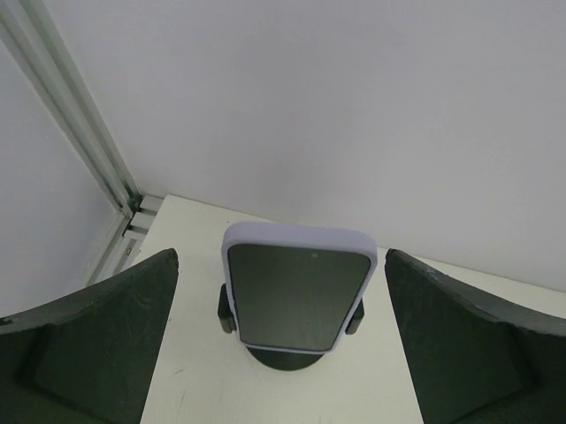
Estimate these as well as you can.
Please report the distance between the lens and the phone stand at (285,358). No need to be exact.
15 in
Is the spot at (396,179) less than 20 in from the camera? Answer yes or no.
yes
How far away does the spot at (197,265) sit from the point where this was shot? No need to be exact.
17 in
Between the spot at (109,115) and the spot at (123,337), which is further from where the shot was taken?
the spot at (109,115)
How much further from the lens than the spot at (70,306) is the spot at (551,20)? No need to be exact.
4 in
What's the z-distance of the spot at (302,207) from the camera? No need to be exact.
17 in
